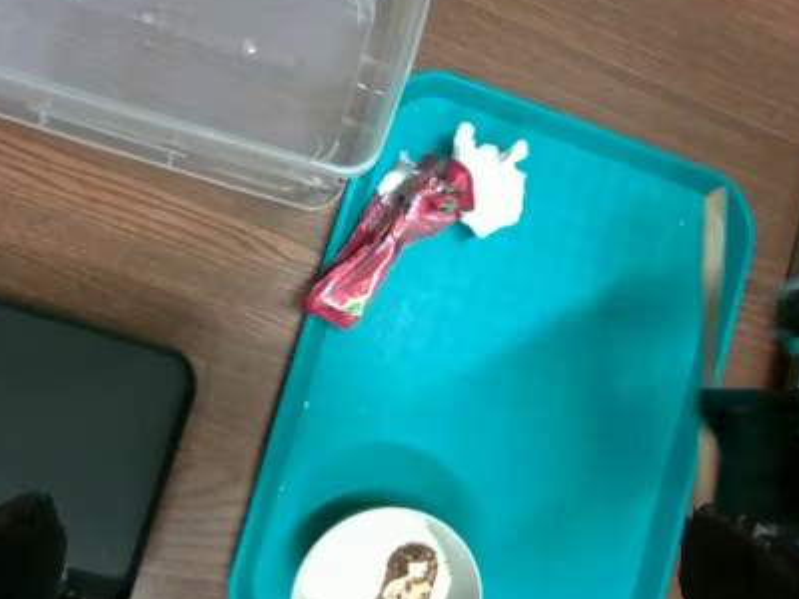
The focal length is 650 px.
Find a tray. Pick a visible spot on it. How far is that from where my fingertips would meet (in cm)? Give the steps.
Where the fingertips would meet: pixel (368, 529), depth ≈ 9.5 cm
Tray: pixel (490, 410), depth ≈ 46.4 cm
Ahead = object depth - fingertip depth = 46.4 - 9.5 = 36.9 cm
Right of the fingertips ≈ 8.4 cm
Down from the fingertips ≈ 4.5 cm
Straight-line distance = √(ahead² + right² + down²) = √(36.9² + 8.4² + 4.5²) = 38.1 cm
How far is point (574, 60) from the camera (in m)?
0.49
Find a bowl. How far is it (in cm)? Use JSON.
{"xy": [344, 564], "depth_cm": 42.8}
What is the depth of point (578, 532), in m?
0.47
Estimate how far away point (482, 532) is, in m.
0.46
